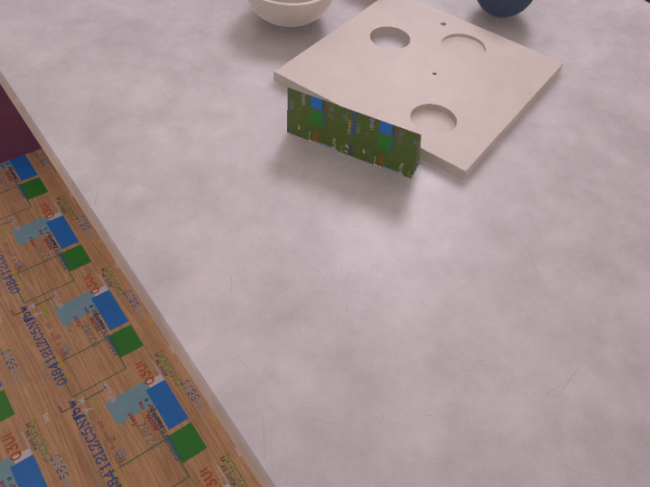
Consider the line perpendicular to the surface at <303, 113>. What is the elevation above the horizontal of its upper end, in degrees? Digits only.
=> 0
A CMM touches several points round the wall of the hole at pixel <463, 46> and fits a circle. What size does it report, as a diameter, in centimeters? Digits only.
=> 4.5
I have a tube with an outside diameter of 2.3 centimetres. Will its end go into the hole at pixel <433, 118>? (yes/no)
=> Yes.
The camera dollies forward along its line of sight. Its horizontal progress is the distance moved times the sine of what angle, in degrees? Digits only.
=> 40
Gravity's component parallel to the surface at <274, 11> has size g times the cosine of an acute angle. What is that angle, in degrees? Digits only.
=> 9
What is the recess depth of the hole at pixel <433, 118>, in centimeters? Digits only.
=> 0.6
